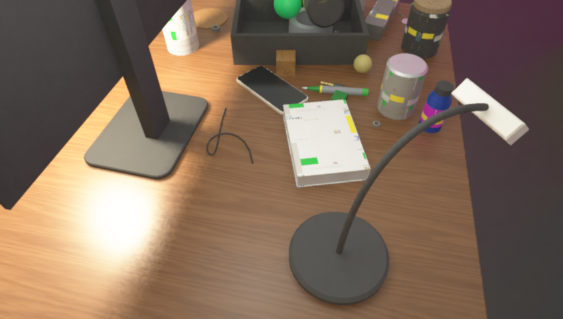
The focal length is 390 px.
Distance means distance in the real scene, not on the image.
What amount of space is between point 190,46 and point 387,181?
55.6 centimetres

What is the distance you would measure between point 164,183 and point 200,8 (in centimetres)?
60.9

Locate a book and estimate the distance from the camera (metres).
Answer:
(324, 143), 0.698 metres

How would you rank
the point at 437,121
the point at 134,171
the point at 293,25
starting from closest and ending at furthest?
the point at 437,121, the point at 134,171, the point at 293,25

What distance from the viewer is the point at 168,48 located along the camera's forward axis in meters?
0.93

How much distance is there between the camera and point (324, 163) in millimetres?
668

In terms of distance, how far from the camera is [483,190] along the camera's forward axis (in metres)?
1.49

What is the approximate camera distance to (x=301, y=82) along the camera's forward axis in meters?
0.86

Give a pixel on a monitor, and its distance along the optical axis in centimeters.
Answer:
[73, 80], 52.7 centimeters

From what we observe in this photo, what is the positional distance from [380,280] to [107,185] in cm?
47.1

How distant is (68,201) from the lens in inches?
25.72

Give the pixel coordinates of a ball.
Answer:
(362, 63)

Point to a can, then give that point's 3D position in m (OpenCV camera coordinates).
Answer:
(402, 86), at (0.219, -0.133, 0.715)

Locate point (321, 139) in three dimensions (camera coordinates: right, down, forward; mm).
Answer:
(72, -35, 704)

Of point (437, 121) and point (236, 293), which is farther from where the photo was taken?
point (236, 293)

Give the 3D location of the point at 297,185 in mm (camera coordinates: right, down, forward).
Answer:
(28, 44, 669)

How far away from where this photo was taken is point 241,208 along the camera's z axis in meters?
0.64

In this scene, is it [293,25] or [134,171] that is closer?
[134,171]

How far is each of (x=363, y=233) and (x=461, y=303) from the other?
159 mm

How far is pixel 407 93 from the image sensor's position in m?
0.72

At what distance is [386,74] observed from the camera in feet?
2.39
